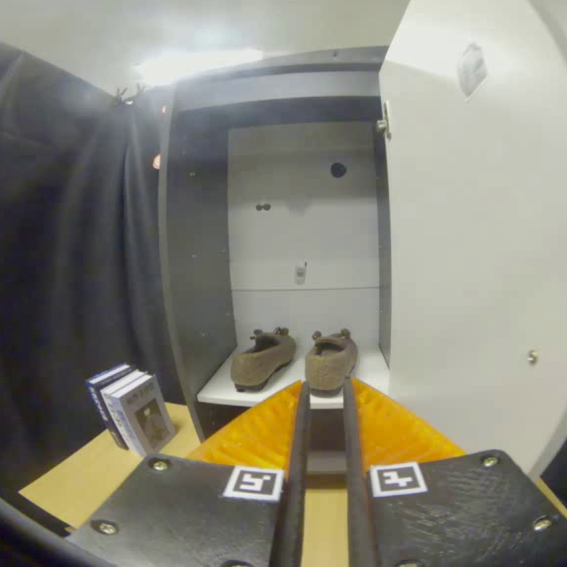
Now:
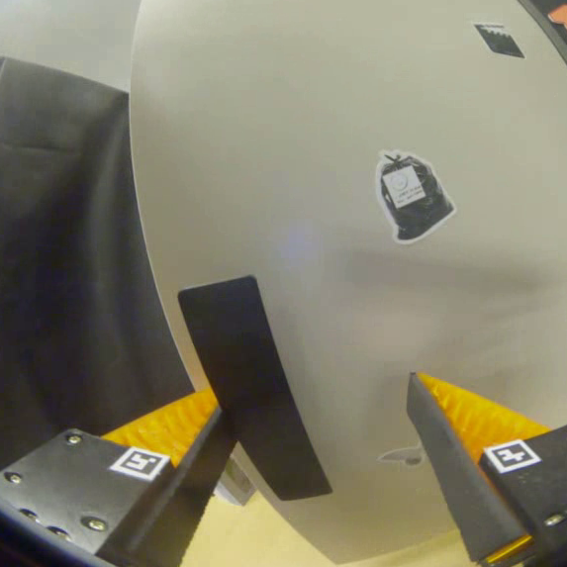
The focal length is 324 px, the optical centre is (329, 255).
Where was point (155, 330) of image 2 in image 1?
[97, 309]
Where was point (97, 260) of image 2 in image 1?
[62, 243]
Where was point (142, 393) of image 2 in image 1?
[78, 361]
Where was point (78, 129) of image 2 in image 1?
[71, 127]
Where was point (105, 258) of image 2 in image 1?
[68, 242]
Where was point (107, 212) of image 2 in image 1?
[77, 203]
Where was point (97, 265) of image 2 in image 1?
[62, 247]
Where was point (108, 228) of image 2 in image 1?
[75, 217]
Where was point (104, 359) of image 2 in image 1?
[54, 326]
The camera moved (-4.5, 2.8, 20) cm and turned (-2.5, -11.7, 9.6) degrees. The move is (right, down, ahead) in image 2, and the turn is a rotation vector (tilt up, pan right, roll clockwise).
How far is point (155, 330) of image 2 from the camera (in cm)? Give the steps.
In image 1: (97, 309)
Lens distortion: too large to triangulate
Estimated depth ~ 78.7 cm
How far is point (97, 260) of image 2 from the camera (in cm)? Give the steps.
In image 1: (62, 243)
Lens distortion: too large to triangulate
Estimated depth ~ 65.0 cm
